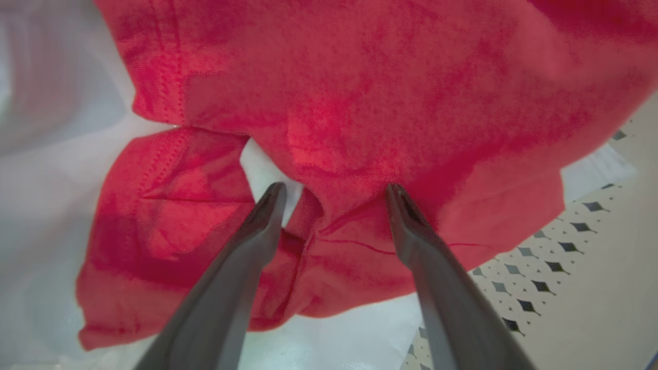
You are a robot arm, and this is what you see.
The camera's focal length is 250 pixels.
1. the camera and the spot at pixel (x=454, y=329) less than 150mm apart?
Yes.
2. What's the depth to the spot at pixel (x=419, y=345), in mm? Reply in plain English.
The camera is 140mm from the spot at pixel (x=419, y=345).
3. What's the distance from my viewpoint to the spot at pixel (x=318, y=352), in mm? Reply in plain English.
Depth: 142mm.
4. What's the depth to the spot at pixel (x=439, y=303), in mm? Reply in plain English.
The camera is 68mm from the spot at pixel (x=439, y=303).
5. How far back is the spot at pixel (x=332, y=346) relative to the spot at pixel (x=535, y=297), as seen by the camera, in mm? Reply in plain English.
It's 23mm farther away.
